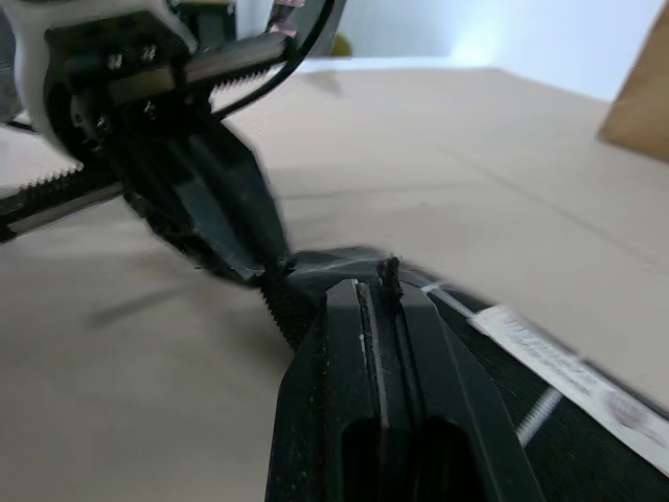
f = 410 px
what depth is pixel (254, 234) at
Answer in a sentence. -> The distance between the camera and pixel (254, 234) comes out to 12.9 centimeters.
From where the camera stands, is pixel (405, 358) or pixel (72, 109) closer? Answer in a sentence. -> Of pixel (405, 358) and pixel (72, 109), the camera is closer to pixel (405, 358).
At what distance from the camera does pixel (269, 263) appear? Answer in a sentence. -> From the lens, pixel (269, 263) is about 12.8 centimeters away.
nearer the camera? pixel (381, 387) or pixel (205, 356)
Answer in a sentence. -> Of pixel (381, 387) and pixel (205, 356), nearest the camera position is pixel (381, 387).
